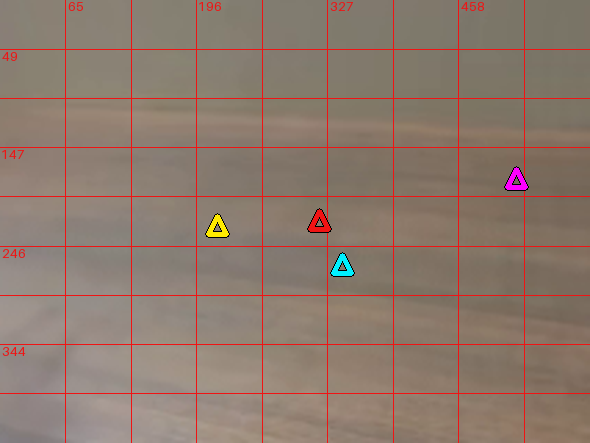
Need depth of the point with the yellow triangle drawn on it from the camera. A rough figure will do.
570 millimeters
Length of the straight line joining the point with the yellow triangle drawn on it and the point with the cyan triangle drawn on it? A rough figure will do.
101 millimeters
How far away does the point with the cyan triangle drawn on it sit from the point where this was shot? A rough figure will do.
505 millimeters
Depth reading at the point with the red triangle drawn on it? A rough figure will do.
557 millimeters
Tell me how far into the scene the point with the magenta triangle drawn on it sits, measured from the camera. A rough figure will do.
567 millimeters
